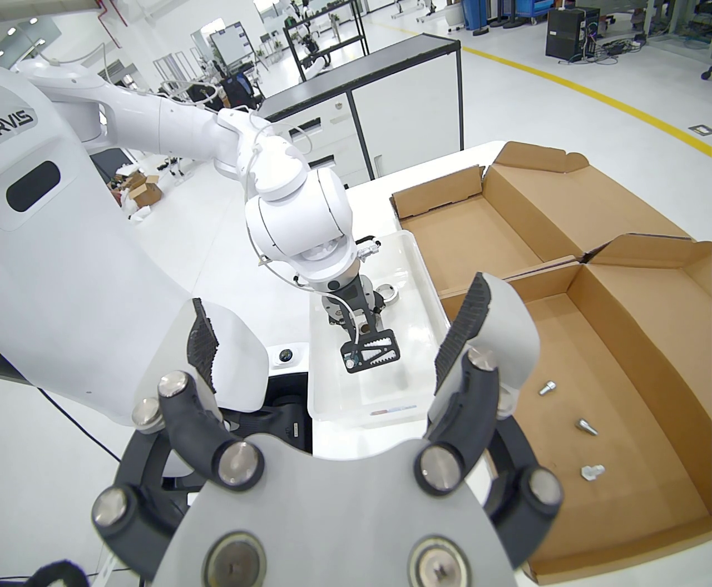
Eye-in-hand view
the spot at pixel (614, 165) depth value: 148.6 cm.
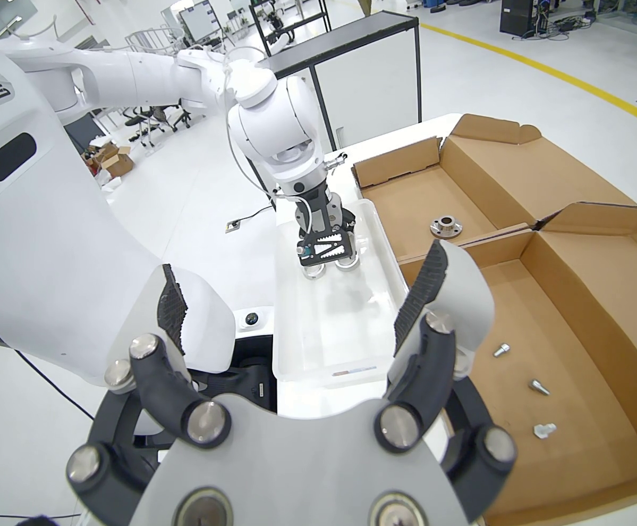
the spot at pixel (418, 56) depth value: 84.8 cm.
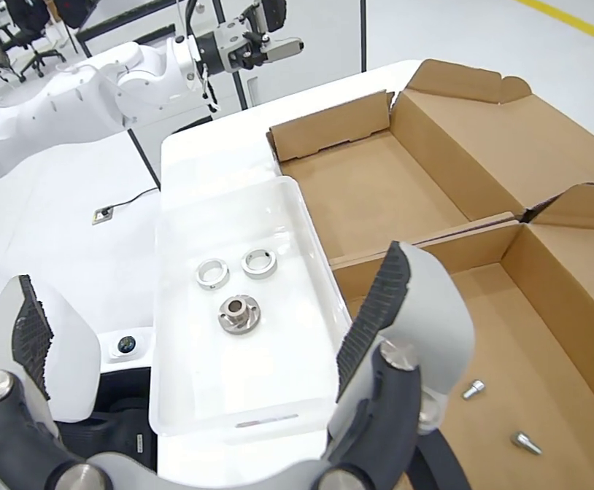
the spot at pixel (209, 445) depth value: 35.7 cm.
